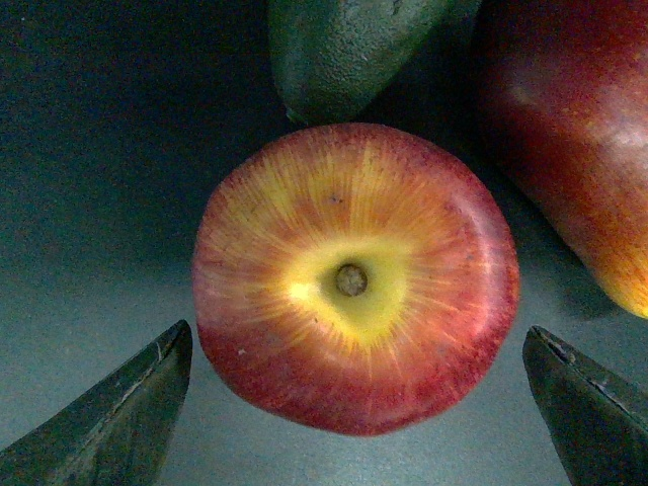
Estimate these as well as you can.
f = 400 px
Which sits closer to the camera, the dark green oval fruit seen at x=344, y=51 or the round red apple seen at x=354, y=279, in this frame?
the round red apple
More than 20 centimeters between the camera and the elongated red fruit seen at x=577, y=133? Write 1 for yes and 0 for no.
0
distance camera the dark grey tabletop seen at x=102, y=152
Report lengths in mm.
137 millimeters
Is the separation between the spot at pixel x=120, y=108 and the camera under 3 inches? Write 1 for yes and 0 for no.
0
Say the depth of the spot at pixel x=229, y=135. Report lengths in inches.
5.5 inches
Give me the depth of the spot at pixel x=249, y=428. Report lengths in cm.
14.6 centimeters
